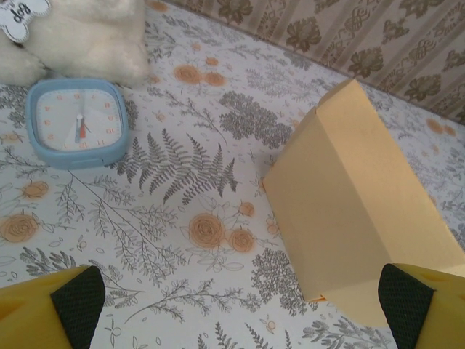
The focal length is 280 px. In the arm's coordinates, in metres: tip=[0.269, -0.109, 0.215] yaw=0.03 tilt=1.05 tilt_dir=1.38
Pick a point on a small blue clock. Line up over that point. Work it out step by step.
Small blue clock: pixel (78, 122)
Where the gripper would land: (163, 324)
Offset right in the image ≈ -0.112 m
Offset up in the image ≈ 0.174 m
Image right, in the arm's axes = (cos(yaw), sin(yaw)) = (cos(0.03), sin(0.03)) = (1.000, 0.030)
Image up, in the arm's axes = (-sin(yaw), cos(yaw)) = (-0.030, 1.000)
Move = offset right × image right + offset up × image up = -0.112 × (1.000, 0.030) + 0.174 × (-0.030, 1.000) = (-0.117, 0.171) m
Goal = tip + move = (0.269, -0.109) + (-0.117, 0.171) = (0.152, 0.062) m
Distance to move = √((-0.117)² + 0.171²) = 0.207 m
Already lined up (within 0.02 m)? 0.207 ≥ 0.02, so no
